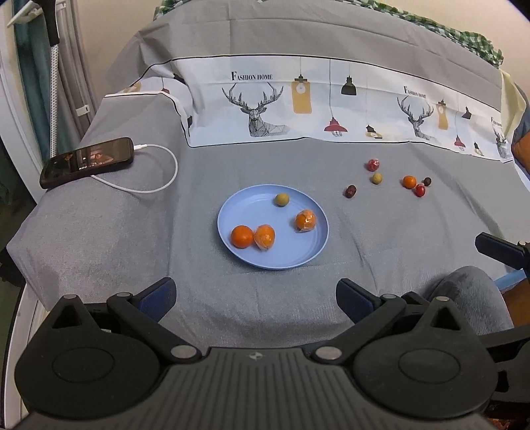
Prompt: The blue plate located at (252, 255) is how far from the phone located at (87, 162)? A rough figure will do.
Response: about 313 millimeters

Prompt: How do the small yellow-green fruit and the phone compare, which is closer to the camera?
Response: the phone

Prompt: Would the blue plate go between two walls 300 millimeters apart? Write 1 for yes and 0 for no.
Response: 1

